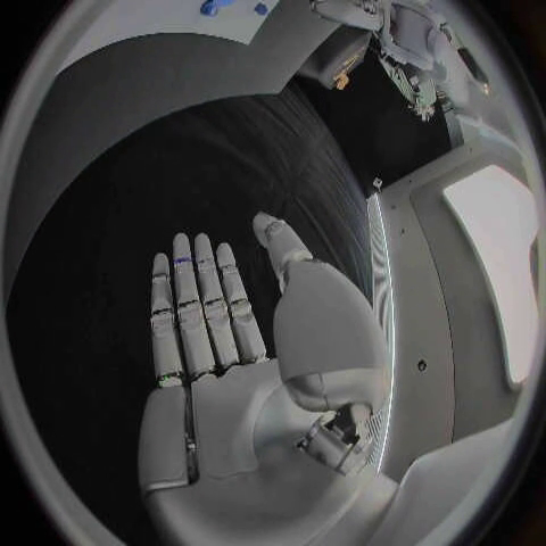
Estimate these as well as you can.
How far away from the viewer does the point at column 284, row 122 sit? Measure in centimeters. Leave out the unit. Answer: 114.3
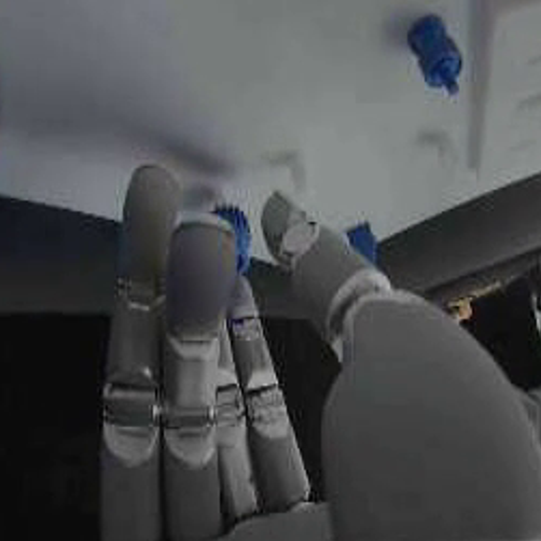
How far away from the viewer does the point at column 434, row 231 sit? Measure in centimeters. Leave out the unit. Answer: 27.3
